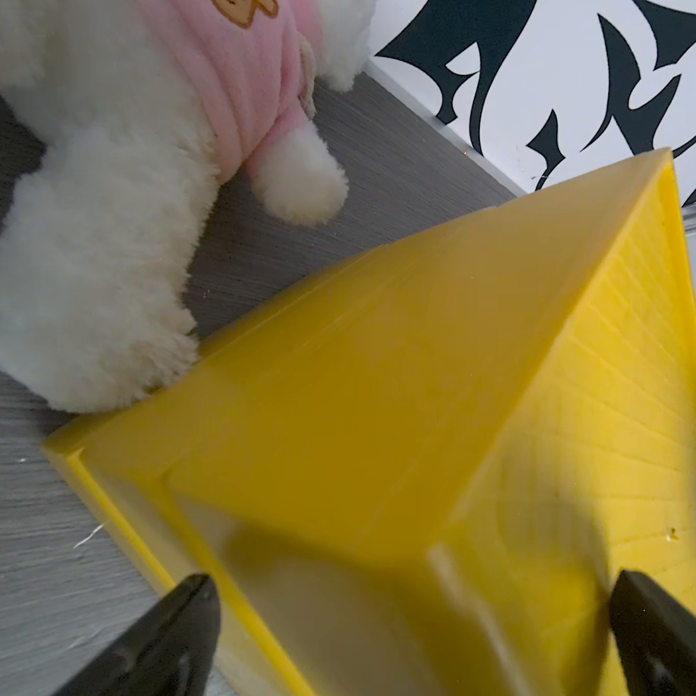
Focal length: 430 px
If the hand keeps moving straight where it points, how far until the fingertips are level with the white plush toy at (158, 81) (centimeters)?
13.9
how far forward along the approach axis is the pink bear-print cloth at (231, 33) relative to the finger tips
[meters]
0.164
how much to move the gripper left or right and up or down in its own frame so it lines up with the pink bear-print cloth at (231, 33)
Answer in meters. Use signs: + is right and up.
(-0.077, 0.121)
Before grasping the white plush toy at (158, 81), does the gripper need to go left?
yes
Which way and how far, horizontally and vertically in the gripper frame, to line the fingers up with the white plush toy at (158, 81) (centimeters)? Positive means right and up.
(-10.0, 10.3)
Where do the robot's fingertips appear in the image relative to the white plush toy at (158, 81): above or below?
below
